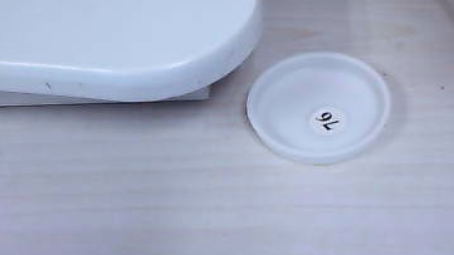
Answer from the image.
The white round lid lands on which side, right or left, if the image is flipped top-to-bottom?

right

If the white round lid must leave the photo by the nearest side, which way does it travel, right or left?

right

